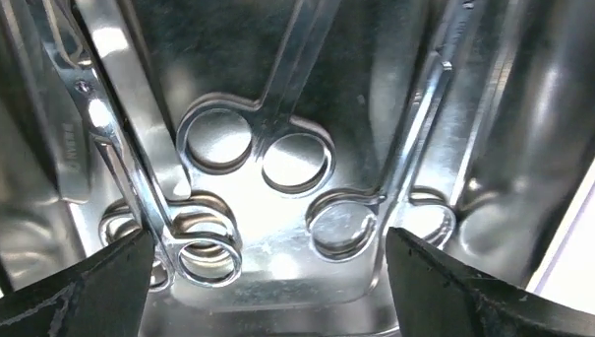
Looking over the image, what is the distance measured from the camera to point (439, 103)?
14.1cm

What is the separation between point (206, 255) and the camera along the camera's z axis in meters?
0.165

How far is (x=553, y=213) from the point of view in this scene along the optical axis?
5.28 inches

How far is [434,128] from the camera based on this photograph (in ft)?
0.478

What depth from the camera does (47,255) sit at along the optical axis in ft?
0.453

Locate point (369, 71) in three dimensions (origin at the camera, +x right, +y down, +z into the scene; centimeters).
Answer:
(2.2, -2.9, 13.2)

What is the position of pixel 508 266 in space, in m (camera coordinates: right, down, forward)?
(0.072, 0.034, 0.149)

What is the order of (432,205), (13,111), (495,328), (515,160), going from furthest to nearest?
(432,205) → (515,160) → (13,111) → (495,328)

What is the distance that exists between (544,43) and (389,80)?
4.3cm

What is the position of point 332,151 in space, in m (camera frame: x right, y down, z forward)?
(0.012, -0.006, 0.147)

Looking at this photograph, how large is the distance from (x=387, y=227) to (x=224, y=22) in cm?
9.7

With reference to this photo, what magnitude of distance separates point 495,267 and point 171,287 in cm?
12.5

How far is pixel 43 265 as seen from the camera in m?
0.137

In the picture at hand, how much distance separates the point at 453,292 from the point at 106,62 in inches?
4.36

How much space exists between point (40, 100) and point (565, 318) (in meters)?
0.141

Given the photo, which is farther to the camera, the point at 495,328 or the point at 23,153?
the point at 23,153

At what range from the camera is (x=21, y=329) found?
67 millimetres

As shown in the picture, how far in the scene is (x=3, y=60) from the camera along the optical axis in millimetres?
112

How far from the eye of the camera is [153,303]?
0.176 meters

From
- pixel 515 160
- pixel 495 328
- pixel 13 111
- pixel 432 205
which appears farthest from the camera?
pixel 432 205

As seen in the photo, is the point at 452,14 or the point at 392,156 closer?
the point at 452,14

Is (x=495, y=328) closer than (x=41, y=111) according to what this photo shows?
Yes

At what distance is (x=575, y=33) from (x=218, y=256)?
0.136 m
